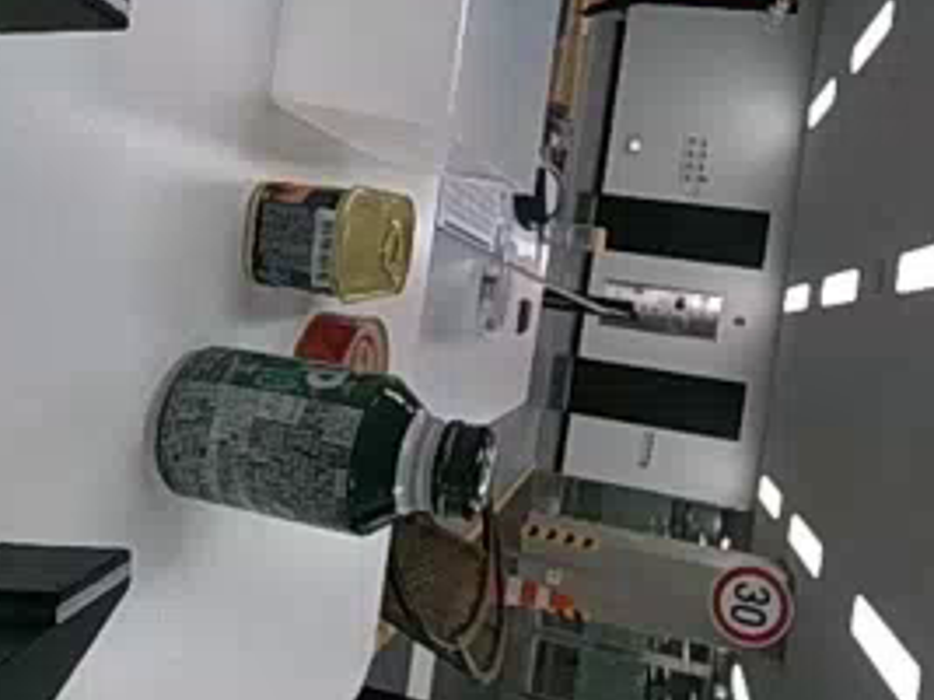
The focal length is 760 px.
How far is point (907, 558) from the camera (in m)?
4.468
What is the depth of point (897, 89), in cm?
609.1
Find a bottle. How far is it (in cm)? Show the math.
Pixel: (299, 439)
Edge pixels: (155, 416), (492, 476)
Size in pixels = sqrt((492 - 155)^2 + (476 - 416)^2) = 342 px
Actual size ≈ 13.7 cm
Distance = focal length * actual size / size in pixels = 760 * 13.7 / 342 = 30.4 cm
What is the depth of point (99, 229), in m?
0.258
